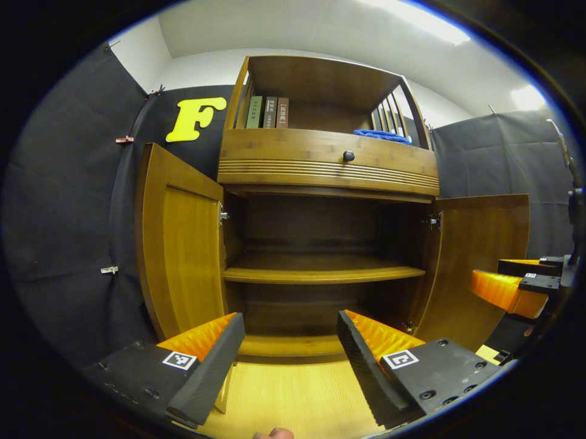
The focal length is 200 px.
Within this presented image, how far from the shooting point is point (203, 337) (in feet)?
0.31

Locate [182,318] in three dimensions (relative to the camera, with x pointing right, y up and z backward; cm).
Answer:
(-12.9, -13.2, -17.4)

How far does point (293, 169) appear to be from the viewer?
403 mm

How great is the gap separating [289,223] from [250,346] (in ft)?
1.74

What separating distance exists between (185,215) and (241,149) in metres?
0.25

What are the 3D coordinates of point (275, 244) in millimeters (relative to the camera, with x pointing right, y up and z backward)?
(-69, -114, -762)

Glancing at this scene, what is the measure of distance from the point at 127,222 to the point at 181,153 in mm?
469

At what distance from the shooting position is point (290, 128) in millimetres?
789

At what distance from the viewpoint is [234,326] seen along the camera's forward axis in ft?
0.39

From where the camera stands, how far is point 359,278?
43.0cm

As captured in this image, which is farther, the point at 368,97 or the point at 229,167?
the point at 368,97

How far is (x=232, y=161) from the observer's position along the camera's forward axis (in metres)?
0.39

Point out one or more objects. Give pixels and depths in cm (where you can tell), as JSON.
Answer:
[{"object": "dark knob", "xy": [348, 157], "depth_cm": 39.3}, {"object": "wooden shoe cabinet", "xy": [328, 170], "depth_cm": 40.7}, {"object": "folded blue cloth", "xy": [383, 136], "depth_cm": 49.7}, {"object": "light wooden floor", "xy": [291, 397]}]

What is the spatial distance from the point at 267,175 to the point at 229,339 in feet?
1.17

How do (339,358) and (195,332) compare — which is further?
(339,358)

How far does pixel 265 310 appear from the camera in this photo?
0.74 m

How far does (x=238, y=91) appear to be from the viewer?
438mm

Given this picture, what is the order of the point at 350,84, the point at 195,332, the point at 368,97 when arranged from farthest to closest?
the point at 368,97 > the point at 350,84 > the point at 195,332
